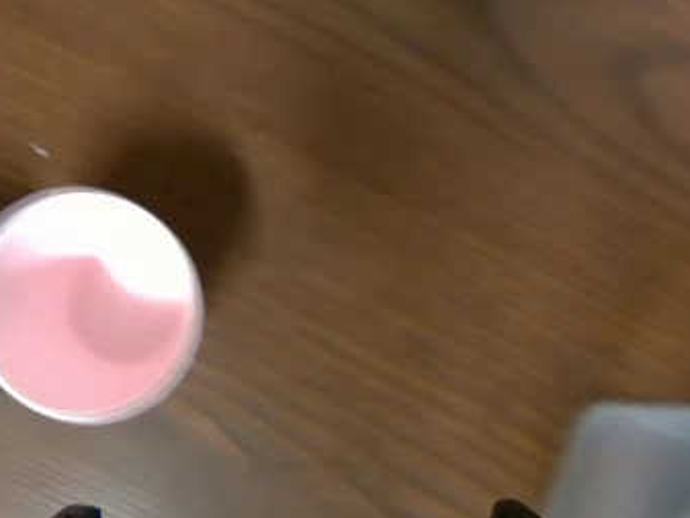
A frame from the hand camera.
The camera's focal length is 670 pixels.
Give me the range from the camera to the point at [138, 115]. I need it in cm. 30.7 cm.
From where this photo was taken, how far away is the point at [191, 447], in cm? 29.6 cm.
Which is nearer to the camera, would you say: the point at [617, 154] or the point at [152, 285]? The point at [152, 285].
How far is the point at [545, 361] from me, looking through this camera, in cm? 32.8 cm.
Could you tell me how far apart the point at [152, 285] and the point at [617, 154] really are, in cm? 23.4 cm.
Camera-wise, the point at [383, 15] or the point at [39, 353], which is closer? The point at [39, 353].
